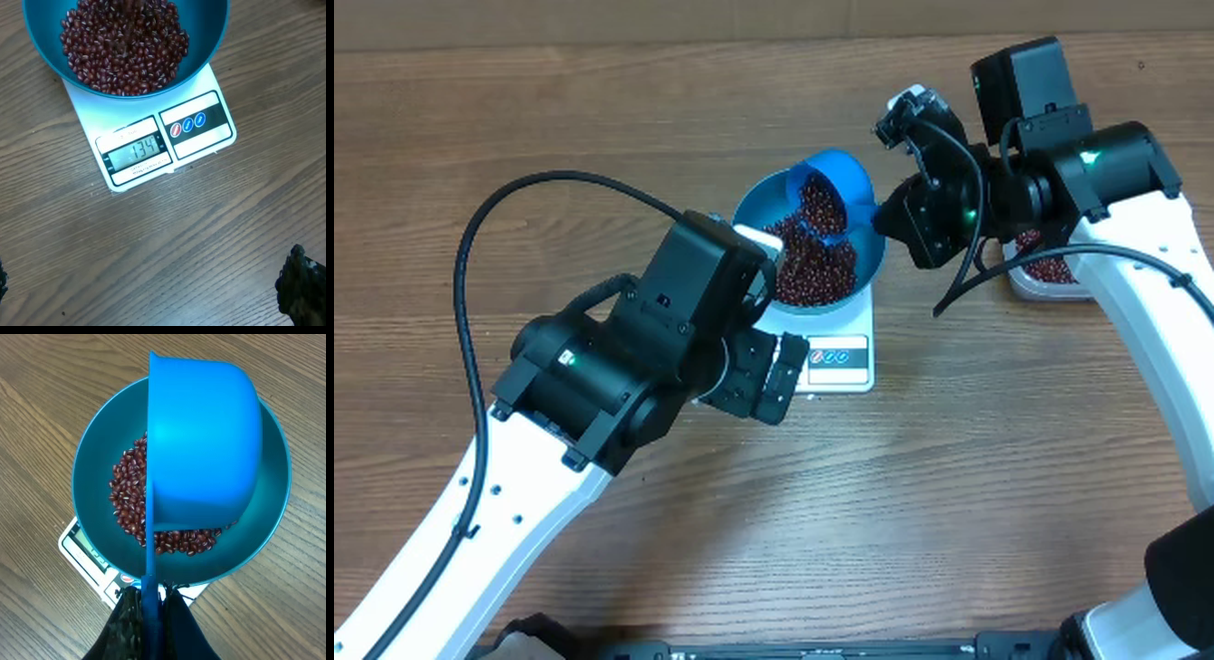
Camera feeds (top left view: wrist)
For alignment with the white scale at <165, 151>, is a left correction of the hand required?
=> No
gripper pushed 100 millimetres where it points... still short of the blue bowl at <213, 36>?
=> Yes
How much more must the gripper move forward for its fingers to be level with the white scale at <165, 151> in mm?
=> 221
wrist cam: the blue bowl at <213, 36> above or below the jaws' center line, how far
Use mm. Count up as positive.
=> 59
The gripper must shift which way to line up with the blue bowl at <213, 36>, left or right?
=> right
